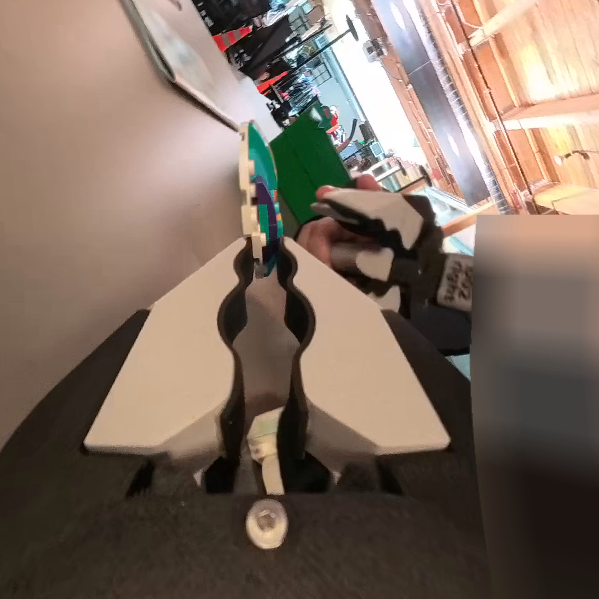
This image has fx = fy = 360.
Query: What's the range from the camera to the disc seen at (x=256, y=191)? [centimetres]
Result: roughly 12.5 cm
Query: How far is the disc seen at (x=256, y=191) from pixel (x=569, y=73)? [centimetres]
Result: roughly 560.0 cm
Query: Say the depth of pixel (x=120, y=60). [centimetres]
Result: roughly 24.9 cm
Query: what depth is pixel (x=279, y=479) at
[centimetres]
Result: roughly 17.7 cm
